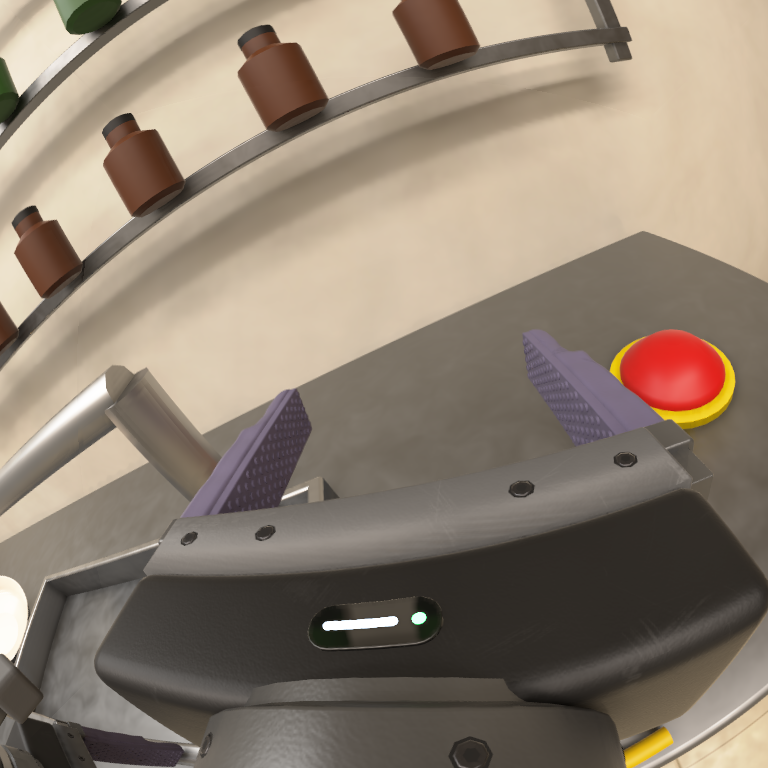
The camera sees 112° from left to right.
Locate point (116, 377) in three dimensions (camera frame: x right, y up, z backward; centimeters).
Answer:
(-14.5, 0.4, -17.8)

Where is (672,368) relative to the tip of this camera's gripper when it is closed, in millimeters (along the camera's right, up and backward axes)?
(279, 15, -137)

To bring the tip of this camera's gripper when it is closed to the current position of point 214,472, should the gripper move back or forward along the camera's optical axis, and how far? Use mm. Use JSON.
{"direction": "back", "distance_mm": 58}

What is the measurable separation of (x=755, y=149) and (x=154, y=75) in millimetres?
1450

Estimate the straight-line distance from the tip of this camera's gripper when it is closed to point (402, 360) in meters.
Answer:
0.457

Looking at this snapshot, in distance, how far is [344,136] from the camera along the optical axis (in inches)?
21.97

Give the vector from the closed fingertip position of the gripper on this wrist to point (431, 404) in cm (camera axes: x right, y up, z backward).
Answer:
(5.0, -2.8, -33.6)

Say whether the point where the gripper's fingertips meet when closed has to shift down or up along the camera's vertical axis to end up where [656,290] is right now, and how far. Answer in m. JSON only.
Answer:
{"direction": "up", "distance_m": 0.144}

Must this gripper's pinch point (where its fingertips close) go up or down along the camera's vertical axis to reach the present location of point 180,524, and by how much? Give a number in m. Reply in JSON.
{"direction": "down", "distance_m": 0.035}

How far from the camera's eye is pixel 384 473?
457 millimetres

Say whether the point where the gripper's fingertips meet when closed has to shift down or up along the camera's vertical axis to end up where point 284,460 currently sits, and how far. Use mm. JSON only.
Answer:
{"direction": "down", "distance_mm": 32}

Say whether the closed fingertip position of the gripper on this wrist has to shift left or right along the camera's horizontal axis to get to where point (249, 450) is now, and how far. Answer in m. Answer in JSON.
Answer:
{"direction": "left", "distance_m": 0.063}

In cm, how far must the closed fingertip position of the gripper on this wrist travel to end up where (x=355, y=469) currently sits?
32.1

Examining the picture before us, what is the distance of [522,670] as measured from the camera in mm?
34

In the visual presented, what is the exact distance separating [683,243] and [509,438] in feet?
2.625

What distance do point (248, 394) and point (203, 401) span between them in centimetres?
10.5

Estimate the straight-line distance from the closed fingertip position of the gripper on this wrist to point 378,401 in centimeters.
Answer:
39.5

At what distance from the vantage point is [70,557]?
59.7cm

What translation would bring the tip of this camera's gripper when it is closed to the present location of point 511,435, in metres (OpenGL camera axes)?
(0.128, -0.058, -0.233)

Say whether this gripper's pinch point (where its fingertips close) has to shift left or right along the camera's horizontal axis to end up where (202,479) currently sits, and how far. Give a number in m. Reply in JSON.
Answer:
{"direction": "left", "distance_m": 0.117}
